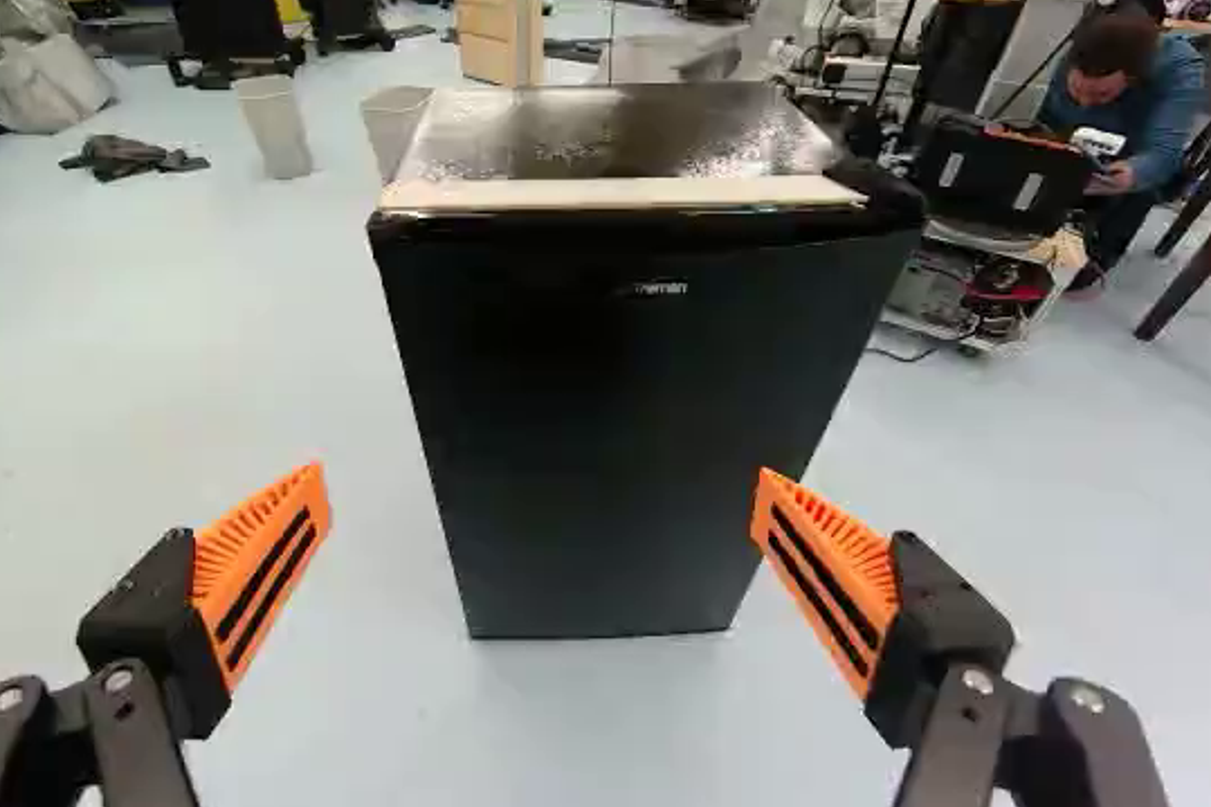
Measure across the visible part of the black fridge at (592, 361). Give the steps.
True size ≈ 45.8 cm
Opposite edges: (404, 366), (862, 354)
Size in pixels = √((862 - 404)² + (366 - 354)²) = 458 px
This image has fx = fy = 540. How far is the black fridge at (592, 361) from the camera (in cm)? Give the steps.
Distance = focal length · true size / size in pixels = 540 · 45.8 / 458 = 54.0 cm
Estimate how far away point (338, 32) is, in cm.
456.2
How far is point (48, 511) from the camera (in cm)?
115.7
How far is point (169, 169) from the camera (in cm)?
266.1
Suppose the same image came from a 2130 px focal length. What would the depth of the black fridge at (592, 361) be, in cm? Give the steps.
Distance = focal length · true size / size in pixels = 2130 · 45.8 / 458 = 213.0 cm
